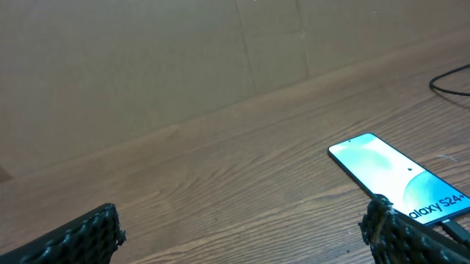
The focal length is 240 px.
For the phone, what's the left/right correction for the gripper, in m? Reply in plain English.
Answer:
It's 0.188 metres to the right.
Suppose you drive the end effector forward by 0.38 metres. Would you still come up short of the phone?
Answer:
no
